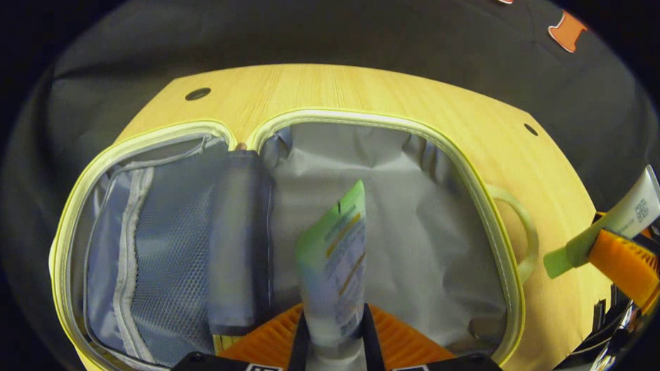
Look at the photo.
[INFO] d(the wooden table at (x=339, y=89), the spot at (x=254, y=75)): 8.3 inches
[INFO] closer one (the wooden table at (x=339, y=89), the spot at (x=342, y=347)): the spot at (x=342, y=347)
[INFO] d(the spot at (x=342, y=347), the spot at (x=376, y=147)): 9.4 inches
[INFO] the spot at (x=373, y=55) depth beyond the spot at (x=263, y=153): 8.1 inches
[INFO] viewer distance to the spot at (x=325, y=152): 10.8 inches
